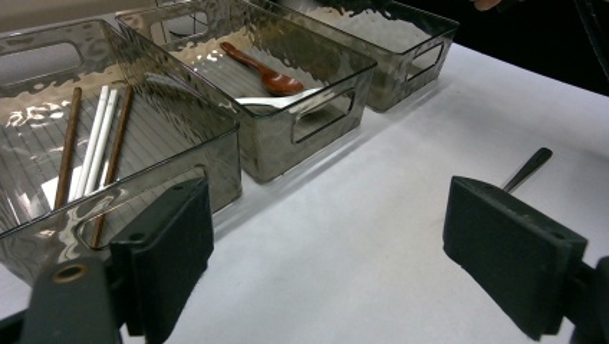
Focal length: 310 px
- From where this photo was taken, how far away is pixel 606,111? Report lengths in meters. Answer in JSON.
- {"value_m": 0.427}
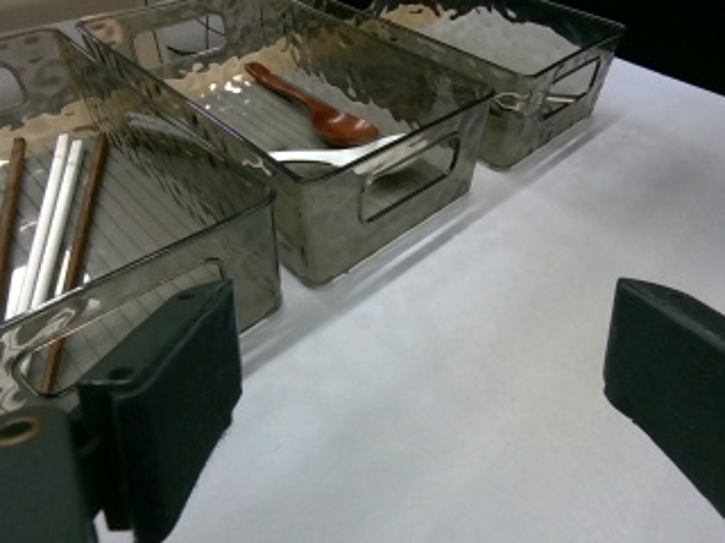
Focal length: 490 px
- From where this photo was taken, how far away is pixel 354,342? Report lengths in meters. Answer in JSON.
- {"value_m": 0.261}
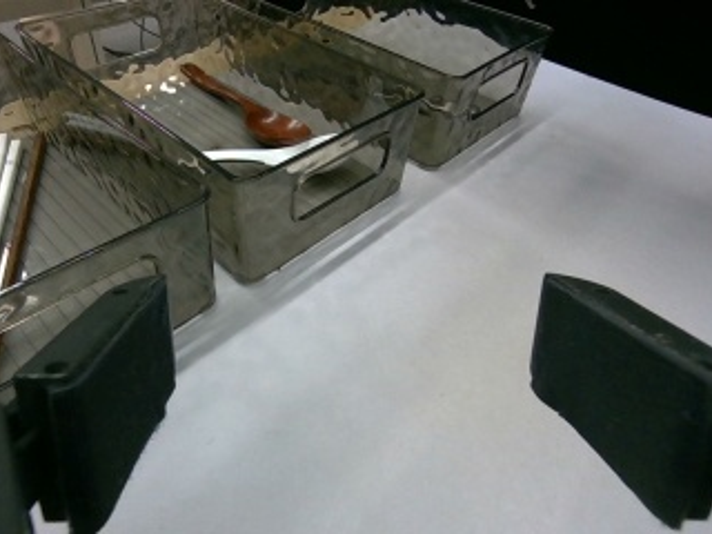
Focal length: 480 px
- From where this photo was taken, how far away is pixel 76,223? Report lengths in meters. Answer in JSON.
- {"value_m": 0.298}
